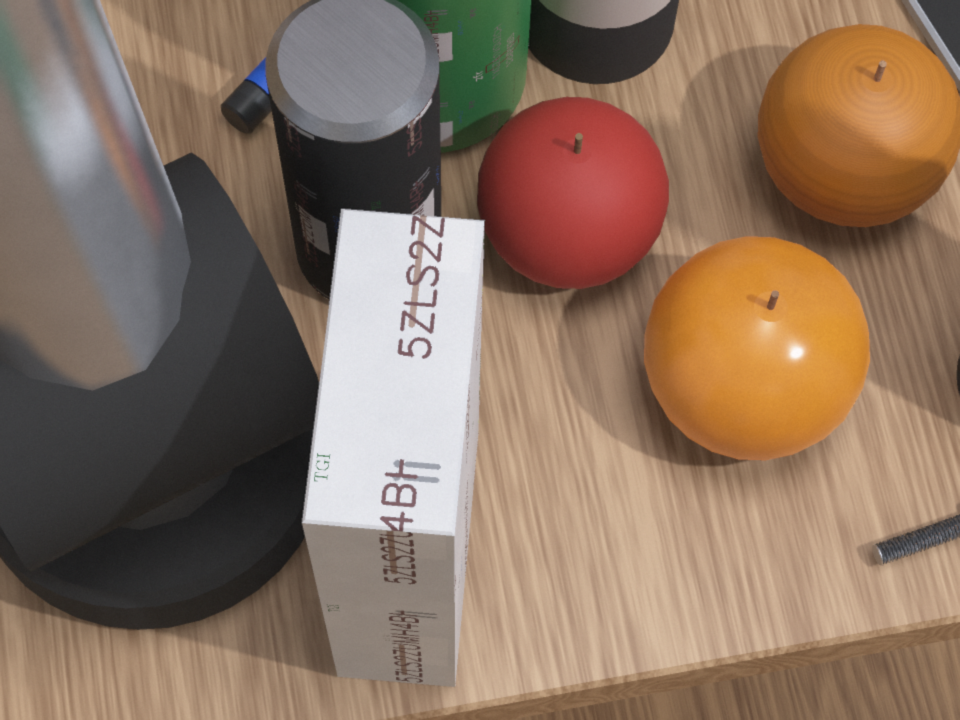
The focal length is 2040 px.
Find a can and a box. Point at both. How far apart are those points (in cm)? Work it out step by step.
Can: at (353, 120), depth ≈ 61.0 cm
Box: at (397, 444), depth ≈ 53.3 cm
Gap in the image plane ≈ 9.5 cm
Depth gap = 61.0 - 53.3 = 7.7 cm
Total distance = √(gap in the image plane² + depth gap²) = √(9.5² + 7.7²) = 12.2 cm
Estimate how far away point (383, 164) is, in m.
0.63
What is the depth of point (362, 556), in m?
0.55
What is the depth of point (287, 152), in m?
0.64
